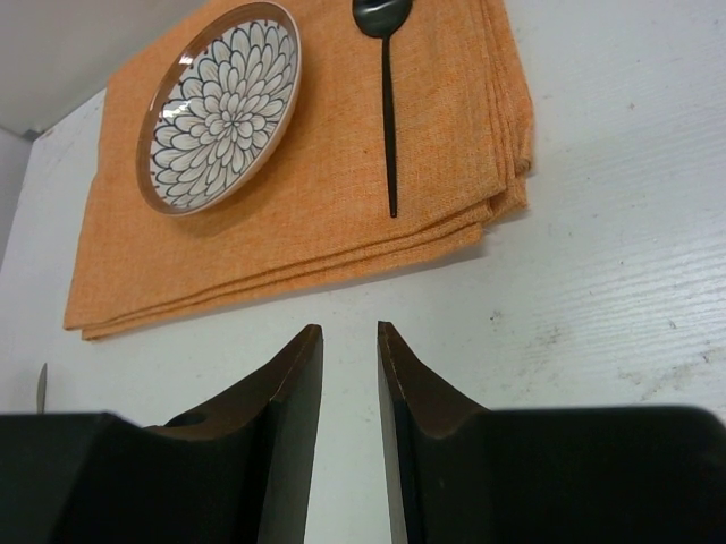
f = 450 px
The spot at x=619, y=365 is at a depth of 21.1 centimeters.
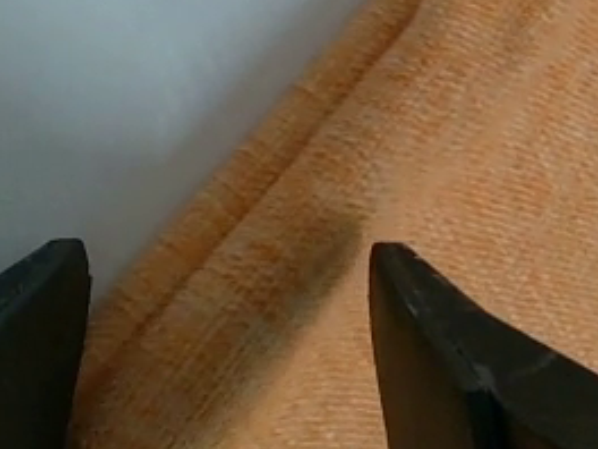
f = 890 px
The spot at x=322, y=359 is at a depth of 16.1 centimeters.
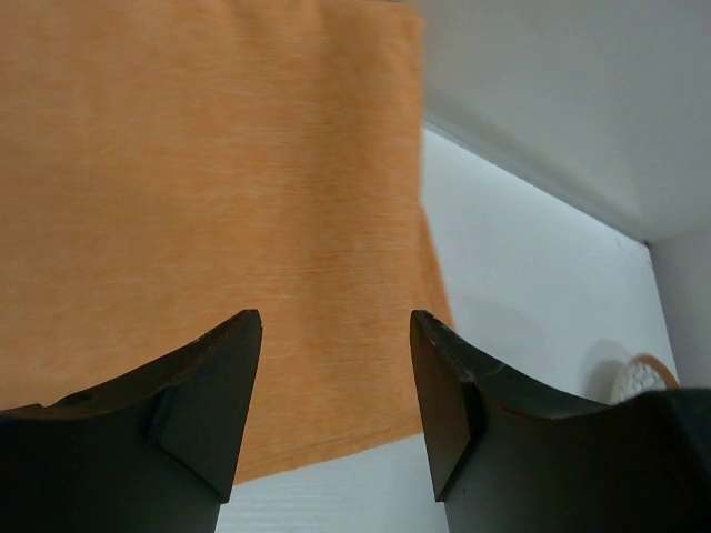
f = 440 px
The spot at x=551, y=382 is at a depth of 46.7 centimeters.
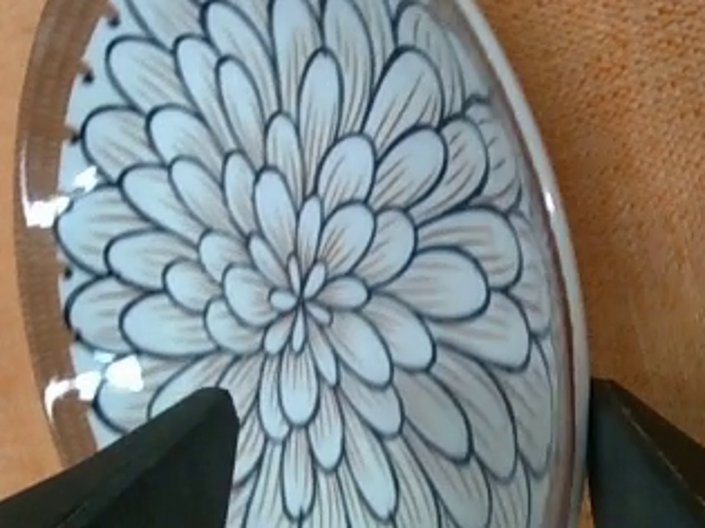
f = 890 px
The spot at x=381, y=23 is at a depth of 18.5 centimeters.
